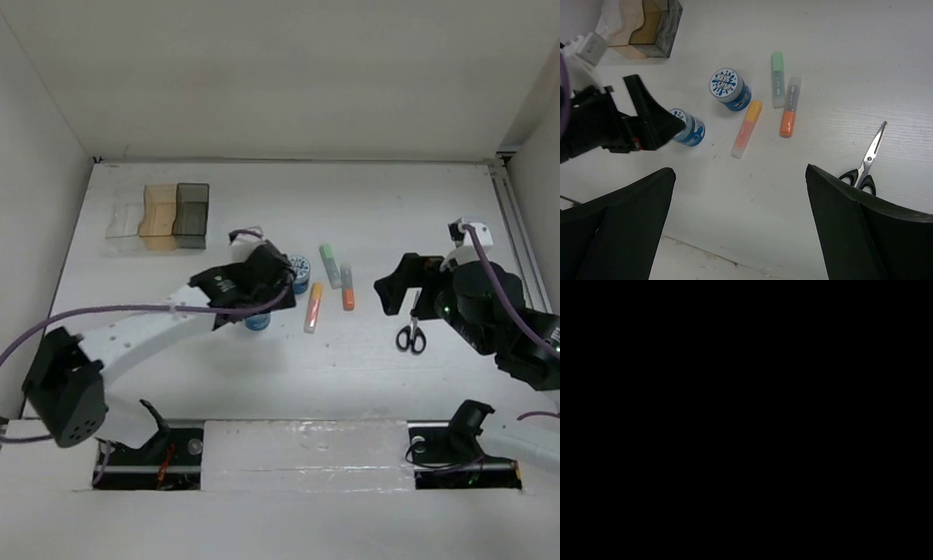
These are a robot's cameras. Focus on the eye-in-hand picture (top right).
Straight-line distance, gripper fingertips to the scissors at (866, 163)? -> Around 310 mm.
